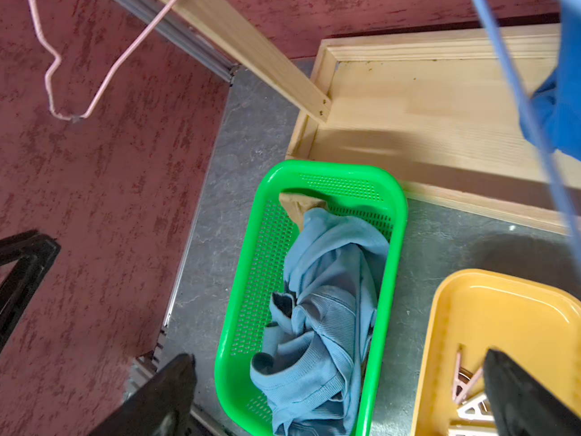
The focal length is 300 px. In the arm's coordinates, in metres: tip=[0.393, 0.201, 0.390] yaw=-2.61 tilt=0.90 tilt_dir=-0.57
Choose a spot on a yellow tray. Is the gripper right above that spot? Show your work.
Yellow tray: pixel (518, 316)
Where the gripper would land: (473, 323)
Gap right in the image ~ 0.054 m
Gap up in the image ~ 0.009 m
Image right, in the arm's axes = (cos(yaw), sin(yaw)) = (cos(-2.61), sin(-2.61)) = (-0.862, -0.507)
Image up, in the arm's axes = (-sin(yaw), cos(yaw)) = (0.507, -0.862)
Move = gap right * image right + gap up * image up = 0.054 * (-0.862, -0.507) + 0.009 * (0.507, -0.862) = (-0.042, -0.035) m
Goal = tip + move = (0.393, 0.201) + (-0.042, -0.035) = (0.351, 0.166) m
Distance to move = sqrt((-0.042)**2 + (-0.035)**2) = 0.055 m
Lined up (within 0.02 m)? 0.055 >= 0.02, so no
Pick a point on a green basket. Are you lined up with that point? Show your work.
Green basket: pixel (360, 191)
Where the gripper would land: (473, 323)
Gap right in the image ~ -0.139 m
Gap up in the image ~ 0.182 m
Image right, in the arm's axes = (cos(yaw), sin(yaw)) = (cos(-2.61), sin(-2.61)) = (-0.862, -0.507)
Image up, in the arm's axes = (-sin(yaw), cos(yaw)) = (0.507, -0.862)
Move = gap right * image right + gap up * image up = -0.139 * (-0.862, -0.507) + 0.182 * (0.507, -0.862) = (0.212, -0.086) m
Goal = tip + move = (0.393, 0.201) + (0.212, -0.086) = (0.605, 0.115) m
Distance to move = sqrt(0.212**2 + (-0.086)**2) = 0.229 m
Lined up (within 0.02 m)? 0.229 >= 0.02, so no
